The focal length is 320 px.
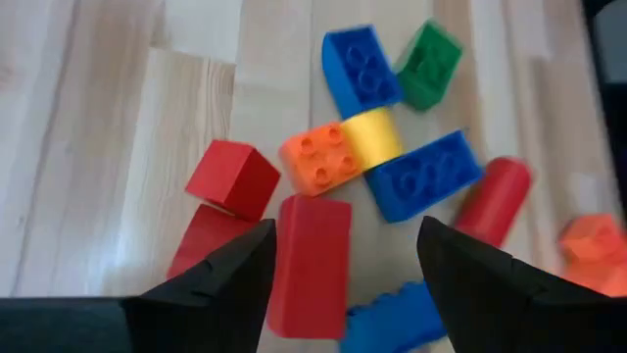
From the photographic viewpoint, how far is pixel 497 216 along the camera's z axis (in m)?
0.18

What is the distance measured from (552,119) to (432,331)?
0.21 m

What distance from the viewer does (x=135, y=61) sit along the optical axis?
158 millimetres

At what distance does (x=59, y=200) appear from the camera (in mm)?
135

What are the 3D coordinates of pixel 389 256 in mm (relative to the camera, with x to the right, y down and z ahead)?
(42, 44, 183)

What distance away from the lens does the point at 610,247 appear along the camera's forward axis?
8.37 inches

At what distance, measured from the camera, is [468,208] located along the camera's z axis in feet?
0.63

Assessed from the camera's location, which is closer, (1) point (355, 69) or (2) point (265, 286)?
(2) point (265, 286)

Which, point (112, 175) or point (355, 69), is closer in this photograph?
point (112, 175)

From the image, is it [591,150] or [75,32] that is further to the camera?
[591,150]

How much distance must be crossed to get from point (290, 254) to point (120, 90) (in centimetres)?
11.4

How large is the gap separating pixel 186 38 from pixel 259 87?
0.04m

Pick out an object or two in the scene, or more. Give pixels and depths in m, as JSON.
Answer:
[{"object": "long red brick", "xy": [309, 264], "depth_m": 0.137}]

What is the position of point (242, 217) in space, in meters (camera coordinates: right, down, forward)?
(-0.035, 0.018, 0.151)

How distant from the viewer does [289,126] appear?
0.18m

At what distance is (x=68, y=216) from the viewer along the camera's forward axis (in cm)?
13.5

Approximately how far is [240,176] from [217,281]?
3.34 inches

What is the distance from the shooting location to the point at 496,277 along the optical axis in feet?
0.22
